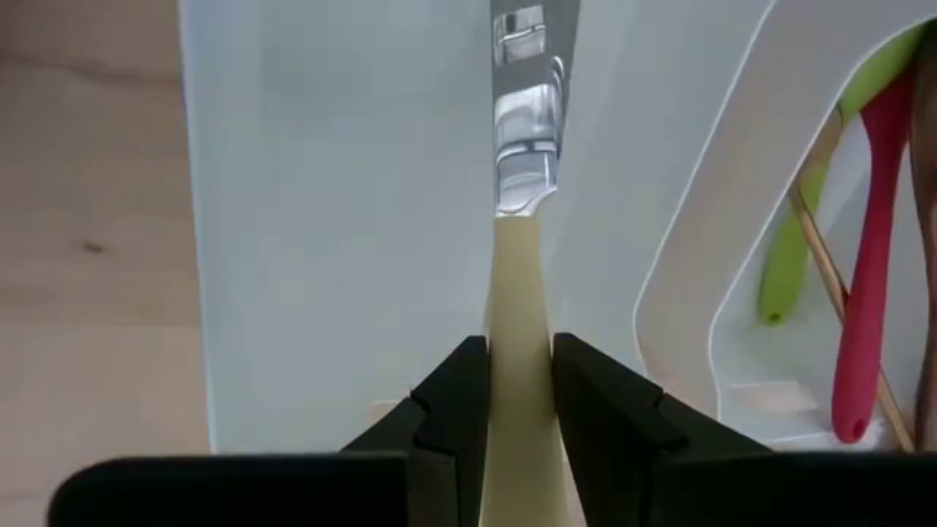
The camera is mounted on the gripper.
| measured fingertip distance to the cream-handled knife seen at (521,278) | 19 millimeters |
